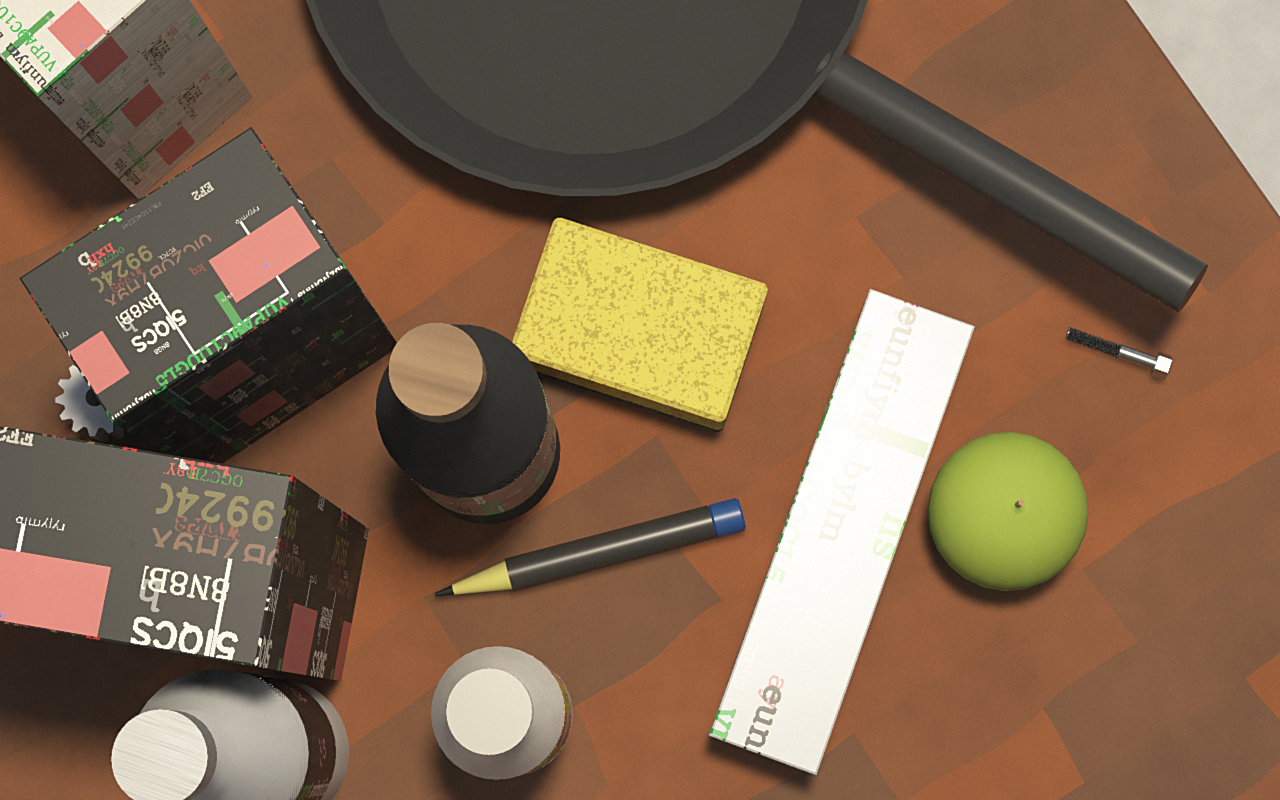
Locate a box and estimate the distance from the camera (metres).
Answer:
[841,532], 0.975 metres

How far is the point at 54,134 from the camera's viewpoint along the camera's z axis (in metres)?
1.041

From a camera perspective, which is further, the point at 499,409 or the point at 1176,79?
the point at 1176,79

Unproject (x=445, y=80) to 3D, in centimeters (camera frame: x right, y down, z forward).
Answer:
(-8.1, -13.3, 103.8)

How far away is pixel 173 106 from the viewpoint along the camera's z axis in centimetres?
97.9

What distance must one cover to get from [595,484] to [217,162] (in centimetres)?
23.4

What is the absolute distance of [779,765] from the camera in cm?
100.2

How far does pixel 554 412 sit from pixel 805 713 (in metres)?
0.164

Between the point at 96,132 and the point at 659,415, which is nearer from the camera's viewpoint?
the point at 96,132

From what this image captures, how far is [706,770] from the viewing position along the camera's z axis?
3.289 feet

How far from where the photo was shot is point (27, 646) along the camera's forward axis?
101.2 centimetres

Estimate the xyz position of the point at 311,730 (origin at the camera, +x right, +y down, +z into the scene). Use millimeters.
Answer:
(-120, 121, 908)

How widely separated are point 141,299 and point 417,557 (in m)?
0.205

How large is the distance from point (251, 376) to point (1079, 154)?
0.360 meters

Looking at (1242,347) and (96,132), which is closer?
(96,132)

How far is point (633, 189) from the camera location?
3.244ft

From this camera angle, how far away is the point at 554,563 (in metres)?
1.000

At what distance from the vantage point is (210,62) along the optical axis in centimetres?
97.1
